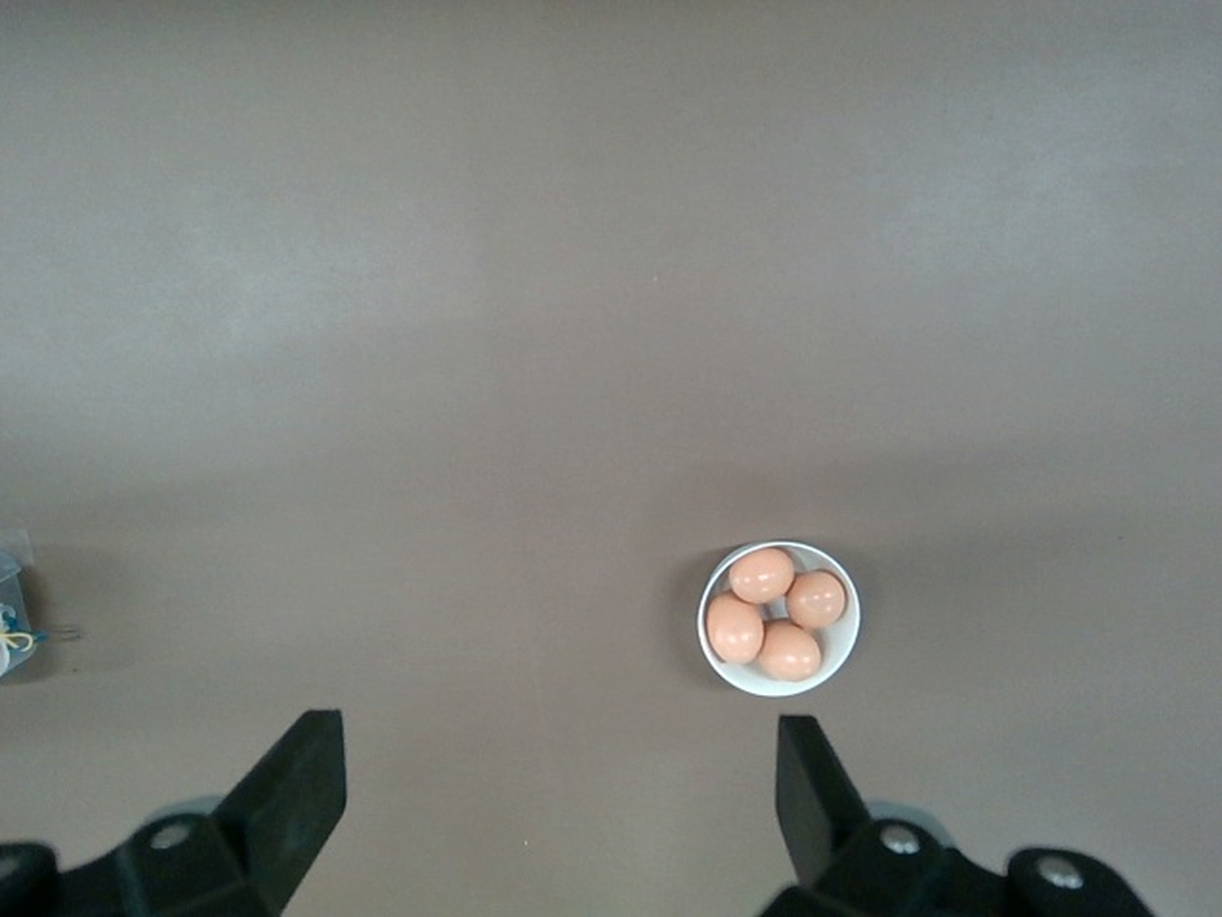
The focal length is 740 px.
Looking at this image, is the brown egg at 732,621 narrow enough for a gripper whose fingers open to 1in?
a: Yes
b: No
b

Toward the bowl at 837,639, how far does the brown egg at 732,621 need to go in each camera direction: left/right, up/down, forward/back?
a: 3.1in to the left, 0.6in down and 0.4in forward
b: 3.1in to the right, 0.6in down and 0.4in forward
b

